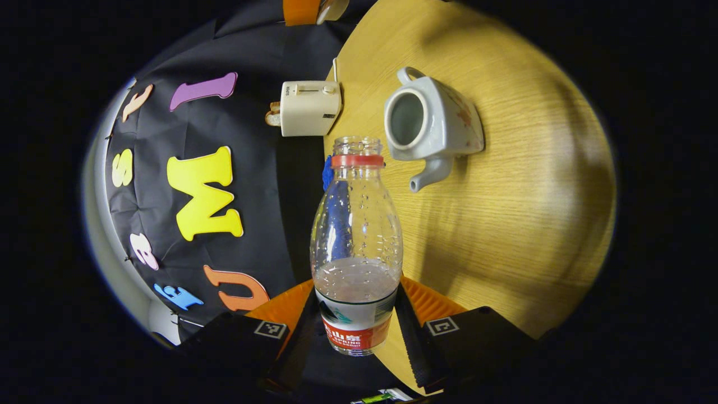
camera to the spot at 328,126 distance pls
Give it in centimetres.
43.0 cm
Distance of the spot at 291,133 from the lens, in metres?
0.444 m
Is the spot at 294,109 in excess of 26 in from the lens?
no
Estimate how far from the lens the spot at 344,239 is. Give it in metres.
0.093 m
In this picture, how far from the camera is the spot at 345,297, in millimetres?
93 mm
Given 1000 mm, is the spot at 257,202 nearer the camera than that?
yes
